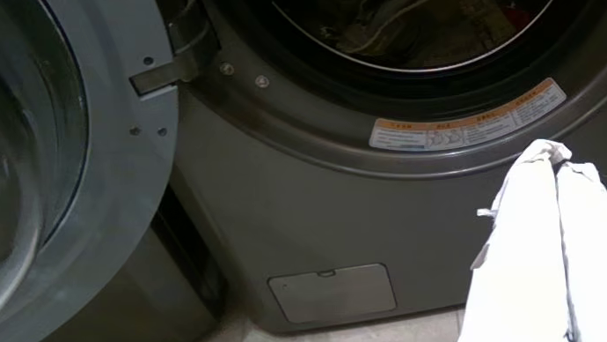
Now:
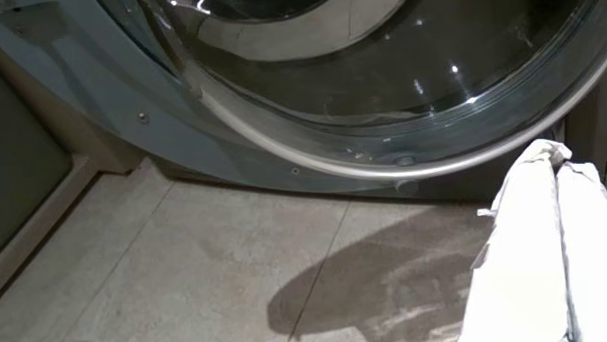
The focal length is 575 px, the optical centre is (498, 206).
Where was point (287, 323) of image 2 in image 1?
out of view
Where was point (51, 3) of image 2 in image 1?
out of view
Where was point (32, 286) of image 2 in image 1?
out of view
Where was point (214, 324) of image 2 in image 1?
out of view
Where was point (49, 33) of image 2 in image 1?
out of view
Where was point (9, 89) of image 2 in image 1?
out of view
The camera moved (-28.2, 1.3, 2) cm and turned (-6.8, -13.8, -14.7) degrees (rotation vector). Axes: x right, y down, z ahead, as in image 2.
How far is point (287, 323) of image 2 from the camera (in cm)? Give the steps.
Match in image 1: out of view, so can't triangulate
Estimated depth: about 83.4 cm
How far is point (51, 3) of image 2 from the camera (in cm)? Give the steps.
Match in image 1: out of view, so can't triangulate
Estimated depth: about 36.0 cm
